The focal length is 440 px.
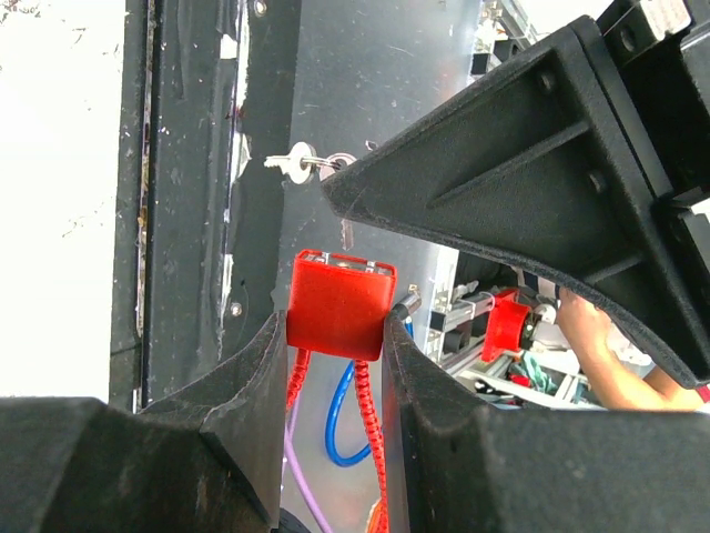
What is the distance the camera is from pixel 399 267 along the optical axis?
616mm

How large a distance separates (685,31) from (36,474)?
0.121 metres

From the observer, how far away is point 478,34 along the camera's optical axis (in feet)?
2.179

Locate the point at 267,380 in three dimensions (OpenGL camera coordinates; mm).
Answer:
(-19, -23, -92)

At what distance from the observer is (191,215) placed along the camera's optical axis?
32.4 centimetres

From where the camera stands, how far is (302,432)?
0.497 m

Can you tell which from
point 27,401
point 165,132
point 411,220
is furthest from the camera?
point 165,132

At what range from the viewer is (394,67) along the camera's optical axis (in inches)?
19.71

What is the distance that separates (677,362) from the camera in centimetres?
11.6

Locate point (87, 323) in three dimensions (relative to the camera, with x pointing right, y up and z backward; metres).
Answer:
(-0.174, -0.033, -0.276)

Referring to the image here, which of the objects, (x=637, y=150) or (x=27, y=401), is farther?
(x=637, y=150)

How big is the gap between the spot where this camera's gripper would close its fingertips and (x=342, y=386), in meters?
0.406

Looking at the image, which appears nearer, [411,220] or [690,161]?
[690,161]

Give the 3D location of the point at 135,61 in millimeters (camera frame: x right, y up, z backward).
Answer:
(-139, 131, -269)

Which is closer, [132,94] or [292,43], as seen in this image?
[132,94]

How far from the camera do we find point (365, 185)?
13.8 cm

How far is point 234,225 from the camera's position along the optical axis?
1.172 feet

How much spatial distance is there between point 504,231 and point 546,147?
0.027m

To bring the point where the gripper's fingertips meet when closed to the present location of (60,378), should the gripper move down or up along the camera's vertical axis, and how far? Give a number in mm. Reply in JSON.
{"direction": "down", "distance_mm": 48}

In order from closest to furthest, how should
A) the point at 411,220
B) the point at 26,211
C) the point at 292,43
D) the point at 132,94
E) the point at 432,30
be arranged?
the point at 411,220, the point at 26,211, the point at 132,94, the point at 292,43, the point at 432,30

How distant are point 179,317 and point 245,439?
287 mm

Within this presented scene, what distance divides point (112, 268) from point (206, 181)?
93 mm

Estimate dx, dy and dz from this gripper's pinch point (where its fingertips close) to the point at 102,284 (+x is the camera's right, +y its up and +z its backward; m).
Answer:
(-0.159, 0.010, -0.130)

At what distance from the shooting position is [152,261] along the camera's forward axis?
12.13 inches

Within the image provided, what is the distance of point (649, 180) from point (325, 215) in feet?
1.197

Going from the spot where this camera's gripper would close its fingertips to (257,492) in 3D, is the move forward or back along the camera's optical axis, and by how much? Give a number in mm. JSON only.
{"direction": "back", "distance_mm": 68}

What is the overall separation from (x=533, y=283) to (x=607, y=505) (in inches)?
41.11
